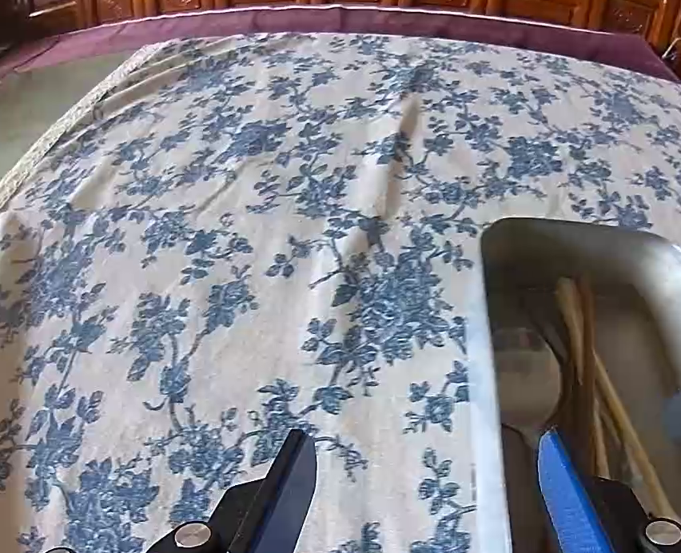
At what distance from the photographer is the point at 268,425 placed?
223 millimetres

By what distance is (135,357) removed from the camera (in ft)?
0.828

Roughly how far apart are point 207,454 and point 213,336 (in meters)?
0.068

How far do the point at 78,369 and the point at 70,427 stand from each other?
0.119ft

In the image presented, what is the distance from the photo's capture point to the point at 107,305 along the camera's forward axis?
280 millimetres

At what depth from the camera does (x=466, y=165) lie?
0.366 meters

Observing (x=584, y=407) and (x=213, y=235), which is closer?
(x=584, y=407)

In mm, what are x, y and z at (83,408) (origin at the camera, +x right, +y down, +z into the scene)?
(-140, 66, 231)

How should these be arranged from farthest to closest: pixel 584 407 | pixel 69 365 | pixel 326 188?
pixel 326 188
pixel 69 365
pixel 584 407

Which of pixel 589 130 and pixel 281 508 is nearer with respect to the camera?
pixel 281 508

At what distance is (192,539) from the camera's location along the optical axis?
7.7 cm

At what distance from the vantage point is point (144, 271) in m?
0.299

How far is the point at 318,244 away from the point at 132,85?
14.67 inches

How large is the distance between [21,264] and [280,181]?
206mm

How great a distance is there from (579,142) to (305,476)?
1.320 ft

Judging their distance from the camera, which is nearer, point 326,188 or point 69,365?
point 69,365

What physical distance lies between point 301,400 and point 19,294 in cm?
22.1

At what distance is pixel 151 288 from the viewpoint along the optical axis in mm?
288

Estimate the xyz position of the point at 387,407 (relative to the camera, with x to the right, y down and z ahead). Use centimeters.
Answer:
(2.1, 6.2, 22.6)

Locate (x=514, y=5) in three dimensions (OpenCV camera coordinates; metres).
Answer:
(0.403, -0.695, 1.051)

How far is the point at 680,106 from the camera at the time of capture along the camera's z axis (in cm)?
48.4

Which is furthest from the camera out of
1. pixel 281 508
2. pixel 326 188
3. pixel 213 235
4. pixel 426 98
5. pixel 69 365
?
pixel 426 98

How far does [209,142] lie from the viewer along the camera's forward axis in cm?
40.5
